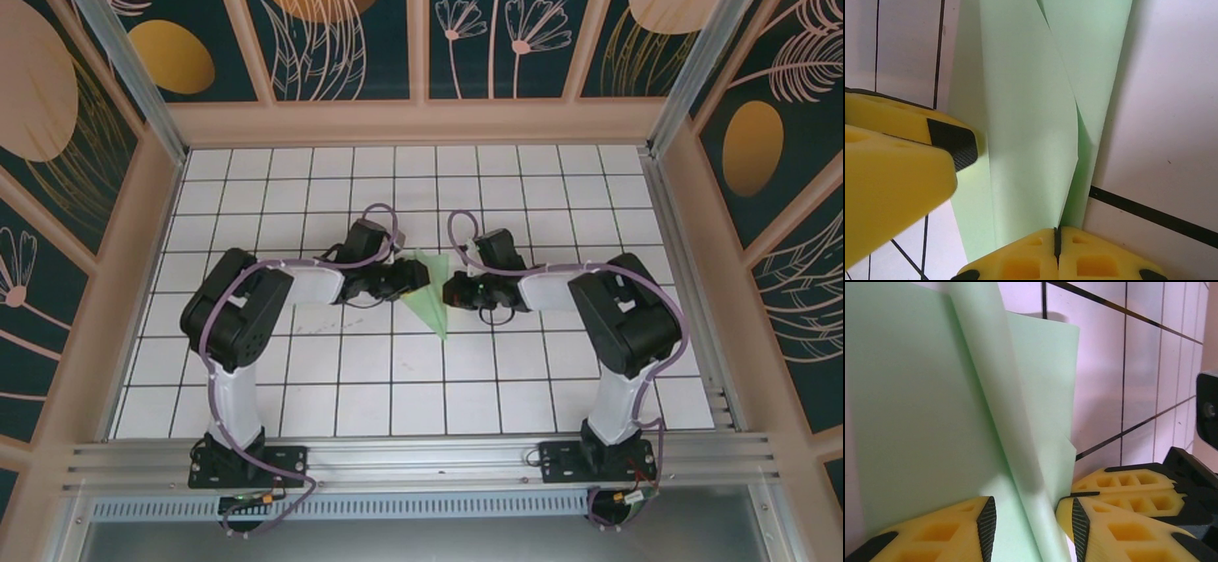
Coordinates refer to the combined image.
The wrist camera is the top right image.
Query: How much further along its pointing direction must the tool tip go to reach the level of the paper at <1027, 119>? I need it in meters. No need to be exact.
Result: Roughly 0.03m.
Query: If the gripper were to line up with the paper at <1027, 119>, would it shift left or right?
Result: Left.
